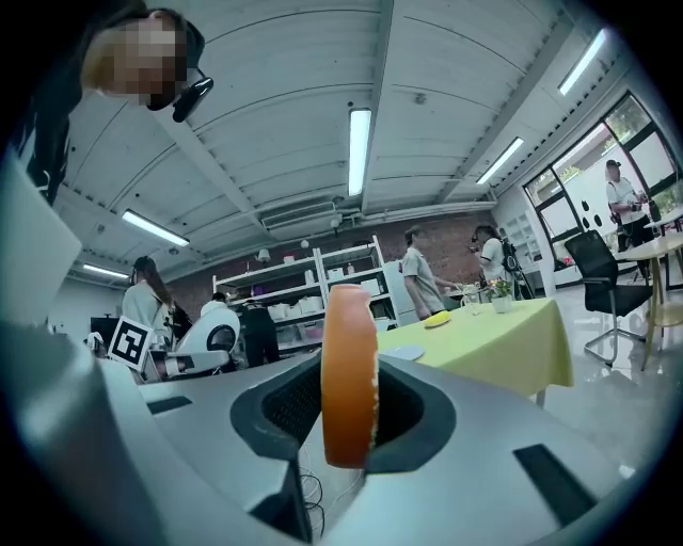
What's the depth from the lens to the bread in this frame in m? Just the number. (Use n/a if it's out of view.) 0.08
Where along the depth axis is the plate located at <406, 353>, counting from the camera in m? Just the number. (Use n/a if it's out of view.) 0.49
